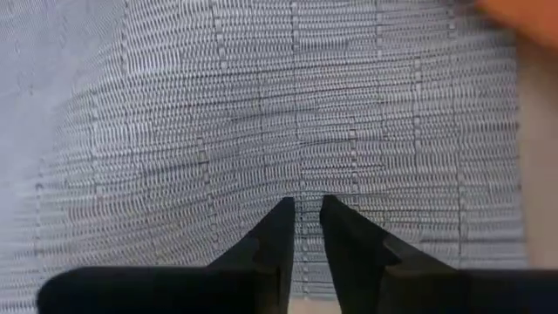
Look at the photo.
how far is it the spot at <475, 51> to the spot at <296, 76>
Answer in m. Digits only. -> 0.063
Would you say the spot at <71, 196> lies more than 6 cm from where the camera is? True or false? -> True.
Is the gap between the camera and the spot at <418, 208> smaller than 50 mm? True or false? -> False.
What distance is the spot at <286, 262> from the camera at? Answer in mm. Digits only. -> 67
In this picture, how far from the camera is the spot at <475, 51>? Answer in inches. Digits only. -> 3.8
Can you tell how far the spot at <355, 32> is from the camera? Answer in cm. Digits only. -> 10.6
